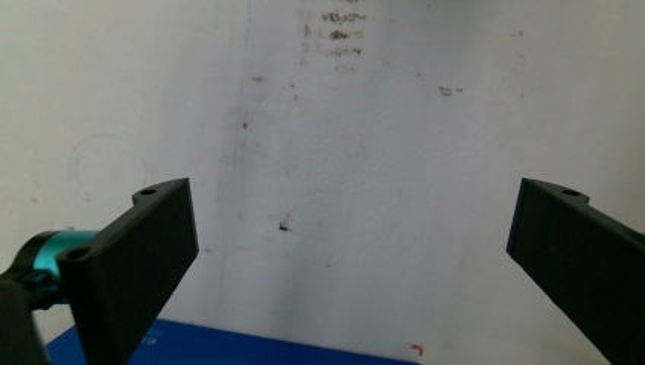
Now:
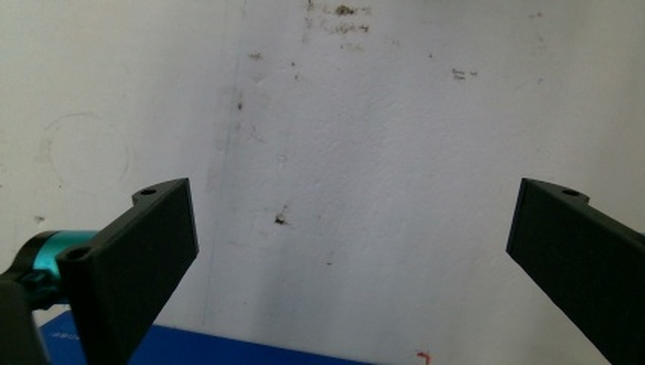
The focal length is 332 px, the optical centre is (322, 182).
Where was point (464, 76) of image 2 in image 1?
[451, 93]
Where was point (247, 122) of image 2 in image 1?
[251, 139]
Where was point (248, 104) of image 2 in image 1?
[252, 123]
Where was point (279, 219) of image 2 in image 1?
[282, 226]
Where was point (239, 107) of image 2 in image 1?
[244, 125]
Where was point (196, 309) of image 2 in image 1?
[211, 307]
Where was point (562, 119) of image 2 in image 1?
[543, 130]
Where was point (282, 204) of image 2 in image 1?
[285, 213]
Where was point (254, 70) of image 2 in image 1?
[257, 92]
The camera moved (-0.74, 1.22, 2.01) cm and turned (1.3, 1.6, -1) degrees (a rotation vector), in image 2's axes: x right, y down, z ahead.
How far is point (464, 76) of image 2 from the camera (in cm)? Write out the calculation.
In image 1: (451, 93)
Lens distortion: small
Corrected for the turn = (451, 93) rotated by (-1.3, -1.6, 1) degrees = (441, 104)
Shift in y = 104 − 76 = 28 px
Pixels from centre = 104 − 182 = -78 px
Depth = (focal length × move down − pixels from centre × move ahead) / shift = (332 × 1.22 − (-78) × 2.01) / 28 = (405.04 − (-156.78)) / 28 = 561.82 / 28 = 20.1 cm
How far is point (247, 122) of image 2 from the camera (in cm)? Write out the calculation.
In image 1: (251, 139)
Lens distortion: small
Corrected for the turn = (251, 139) rotated by (-1.3, -1.6, 1) degrees = (242, 145)
Shift in y = 145 − 122 = 23 px
Pixels from centre = 145 − 182 = -37 px
Depth = (focal length × move down − pixels from centre × move ahead) / shift = (332 × 1.22 − (-37) × 2.01) / 23 = (405.04 − (-74.37)) / 23 = 479.41 / 23 = 20.8 cm
